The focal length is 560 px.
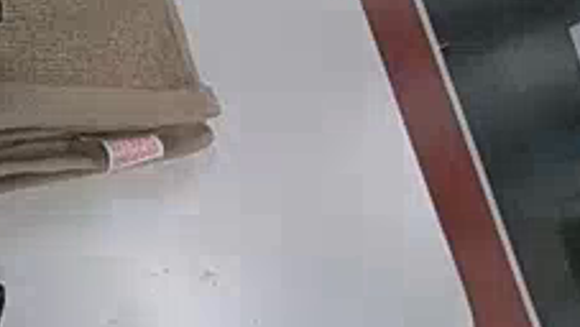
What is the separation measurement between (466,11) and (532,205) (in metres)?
1.238

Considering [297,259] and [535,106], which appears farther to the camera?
[535,106]

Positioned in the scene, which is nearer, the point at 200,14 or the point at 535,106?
the point at 200,14

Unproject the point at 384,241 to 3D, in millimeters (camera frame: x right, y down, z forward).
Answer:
(66, 56, 415)

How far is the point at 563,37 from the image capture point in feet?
18.100

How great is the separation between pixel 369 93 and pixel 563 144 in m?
4.500

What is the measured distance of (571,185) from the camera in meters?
4.337

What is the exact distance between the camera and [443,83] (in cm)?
294.8

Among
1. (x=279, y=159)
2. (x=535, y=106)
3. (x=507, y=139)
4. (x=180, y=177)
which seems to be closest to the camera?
(x=180, y=177)

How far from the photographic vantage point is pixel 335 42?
0.420 metres

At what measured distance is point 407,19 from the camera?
9.238 feet

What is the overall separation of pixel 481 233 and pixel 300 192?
2711 millimetres

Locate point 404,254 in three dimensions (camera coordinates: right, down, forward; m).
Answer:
(0.084, 0.068, 0.432)

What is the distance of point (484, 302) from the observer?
8.899 ft

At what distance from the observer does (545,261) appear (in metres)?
3.463

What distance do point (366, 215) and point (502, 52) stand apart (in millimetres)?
3771

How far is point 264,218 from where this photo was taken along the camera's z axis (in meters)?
0.329

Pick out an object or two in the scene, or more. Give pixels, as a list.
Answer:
- small white tag [134,152]
